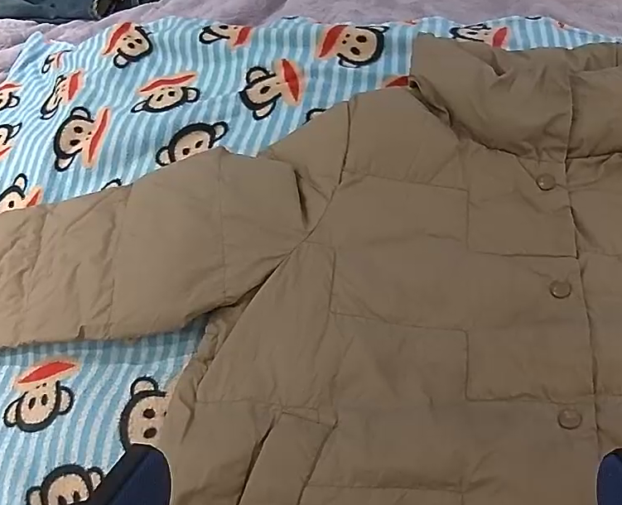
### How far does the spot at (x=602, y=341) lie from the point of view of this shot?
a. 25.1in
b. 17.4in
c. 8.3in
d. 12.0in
d

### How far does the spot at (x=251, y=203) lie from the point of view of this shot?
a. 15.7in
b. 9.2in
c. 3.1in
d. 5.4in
a

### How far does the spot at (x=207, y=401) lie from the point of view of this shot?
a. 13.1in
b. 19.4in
a

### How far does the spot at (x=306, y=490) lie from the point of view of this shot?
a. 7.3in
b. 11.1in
b

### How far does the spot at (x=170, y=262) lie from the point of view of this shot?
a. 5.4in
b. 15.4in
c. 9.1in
b

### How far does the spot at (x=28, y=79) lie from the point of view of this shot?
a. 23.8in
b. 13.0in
a

